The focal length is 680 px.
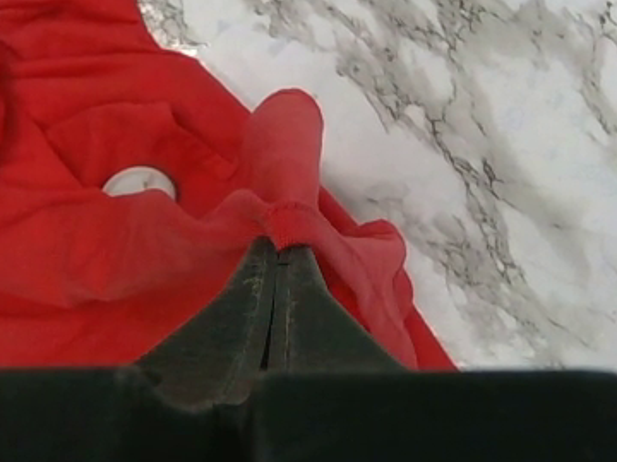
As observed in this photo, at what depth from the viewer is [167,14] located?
0.390 meters

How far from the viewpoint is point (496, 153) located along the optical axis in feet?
1.254

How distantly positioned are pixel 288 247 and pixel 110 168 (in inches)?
9.87

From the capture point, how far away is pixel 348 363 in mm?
83

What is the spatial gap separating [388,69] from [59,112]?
0.189 metres

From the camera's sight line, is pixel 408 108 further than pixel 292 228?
Yes

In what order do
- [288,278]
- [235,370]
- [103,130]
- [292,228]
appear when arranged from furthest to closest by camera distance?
[103,130], [292,228], [288,278], [235,370]

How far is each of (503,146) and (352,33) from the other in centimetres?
10.9

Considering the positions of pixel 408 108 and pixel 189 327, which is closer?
pixel 189 327

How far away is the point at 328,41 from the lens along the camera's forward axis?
38.7cm

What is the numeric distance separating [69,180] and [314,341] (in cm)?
30.7

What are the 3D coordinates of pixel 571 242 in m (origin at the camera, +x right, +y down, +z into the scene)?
(0.148, 0.006, 0.380)

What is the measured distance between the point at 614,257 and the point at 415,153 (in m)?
0.126

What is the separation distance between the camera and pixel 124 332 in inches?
13.89

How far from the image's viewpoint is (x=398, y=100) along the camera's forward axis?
1.262 feet

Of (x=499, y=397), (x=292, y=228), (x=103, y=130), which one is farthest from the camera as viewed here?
(x=103, y=130)

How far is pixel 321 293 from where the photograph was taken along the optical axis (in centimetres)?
11.0

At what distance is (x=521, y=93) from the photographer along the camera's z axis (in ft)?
1.255

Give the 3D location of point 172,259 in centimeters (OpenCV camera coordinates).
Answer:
(-5.8, 1.2, 28.7)

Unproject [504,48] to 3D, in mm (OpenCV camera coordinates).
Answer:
(115, -106, 384)

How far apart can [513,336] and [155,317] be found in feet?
0.639

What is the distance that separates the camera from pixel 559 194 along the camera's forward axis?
0.381 meters

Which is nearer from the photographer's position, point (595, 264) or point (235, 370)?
point (235, 370)
